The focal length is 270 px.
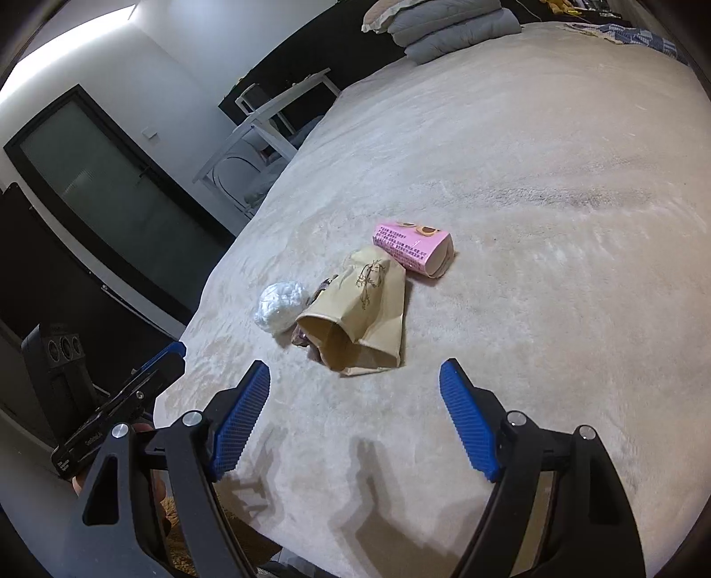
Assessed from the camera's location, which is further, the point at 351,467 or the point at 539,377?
the point at 351,467

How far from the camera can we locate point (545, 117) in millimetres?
209

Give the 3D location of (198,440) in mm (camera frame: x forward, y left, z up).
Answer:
(65, 47, -45)

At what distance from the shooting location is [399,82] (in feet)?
2.517

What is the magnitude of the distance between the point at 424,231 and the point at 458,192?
0.236 ft

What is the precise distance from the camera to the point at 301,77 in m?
1.435

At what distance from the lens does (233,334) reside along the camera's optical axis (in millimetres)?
348

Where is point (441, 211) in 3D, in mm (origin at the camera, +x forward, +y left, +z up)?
(233, -82, 77)

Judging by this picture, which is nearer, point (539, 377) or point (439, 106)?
point (539, 377)

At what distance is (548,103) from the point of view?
21.6 centimetres

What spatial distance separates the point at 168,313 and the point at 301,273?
1401mm

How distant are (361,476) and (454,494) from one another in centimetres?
6.5

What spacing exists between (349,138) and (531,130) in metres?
0.442

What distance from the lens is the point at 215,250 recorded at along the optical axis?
162.3 cm

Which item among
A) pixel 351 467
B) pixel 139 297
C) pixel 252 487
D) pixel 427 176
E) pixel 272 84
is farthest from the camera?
pixel 272 84

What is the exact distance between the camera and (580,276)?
0.417ft

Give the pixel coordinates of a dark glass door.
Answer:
[111, 182]

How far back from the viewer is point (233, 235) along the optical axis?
5.718 ft
